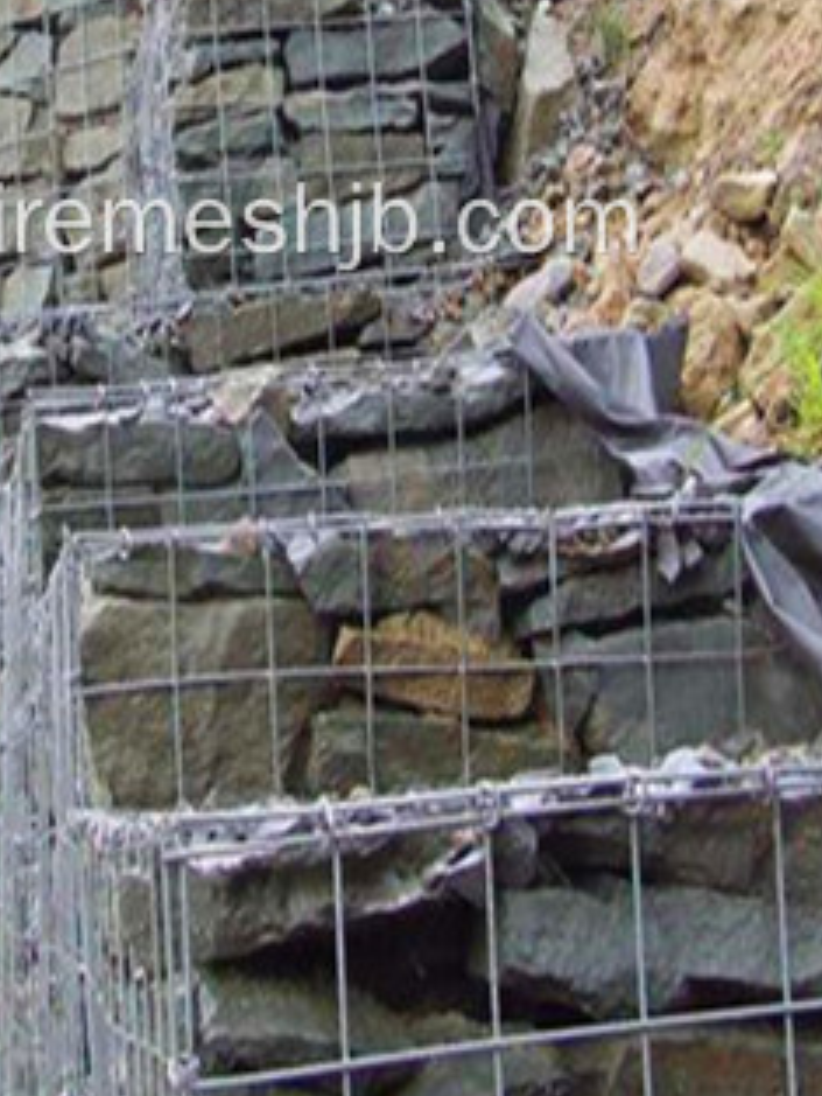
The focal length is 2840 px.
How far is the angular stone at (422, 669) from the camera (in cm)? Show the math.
Endpoints: (335, 642), (536, 691)
Actual size ≈ 33.3 cm
Size in the image = √((536 − 335)² + (691 − 642)²) = 207 px
Distance from the camera = focal length × actual size / size in the image = 2840 × 33.3 / 207 = 456.9 cm
